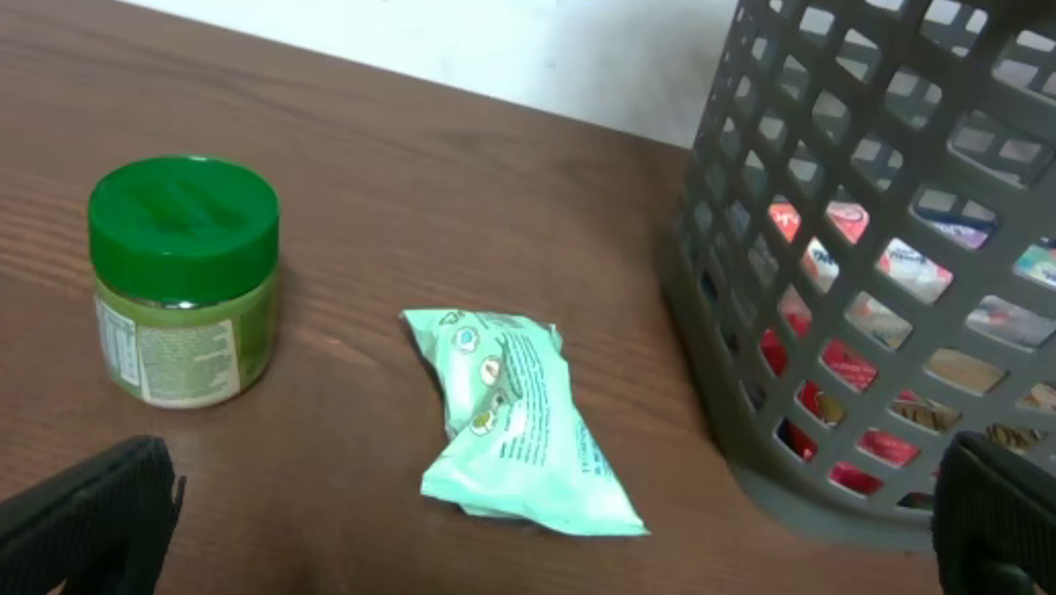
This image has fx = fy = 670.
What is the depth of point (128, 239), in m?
0.224
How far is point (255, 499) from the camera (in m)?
0.246
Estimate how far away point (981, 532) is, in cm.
7.4
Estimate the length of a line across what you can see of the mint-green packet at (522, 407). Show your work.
Real size ~ 8.7 cm
Edge pixels: (513, 314), (535, 525)
Size in pixels = sqrt((535 - 513)**2 + (525 - 314)**2) = 212 px
